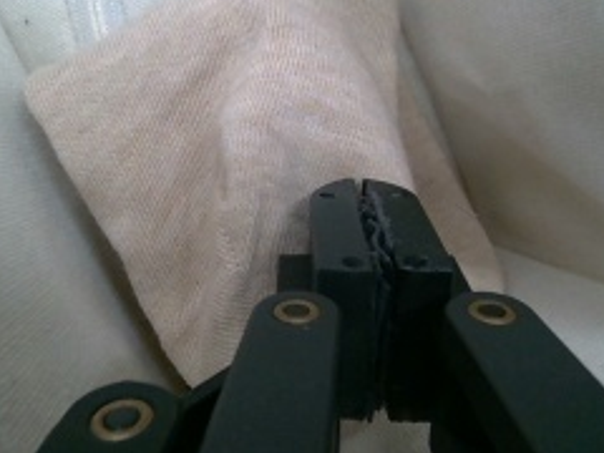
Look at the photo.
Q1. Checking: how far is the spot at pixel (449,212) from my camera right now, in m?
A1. Approximately 0.165 metres.

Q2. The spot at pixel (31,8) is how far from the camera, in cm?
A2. Estimated at 13.8 centimetres.

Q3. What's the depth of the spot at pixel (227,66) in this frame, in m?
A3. I'd estimate 0.124 metres.

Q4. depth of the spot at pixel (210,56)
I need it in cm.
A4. Around 12.5 centimetres.

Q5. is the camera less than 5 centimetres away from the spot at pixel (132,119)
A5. nope

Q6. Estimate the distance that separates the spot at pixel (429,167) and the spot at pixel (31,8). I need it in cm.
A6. Around 11.8 centimetres.

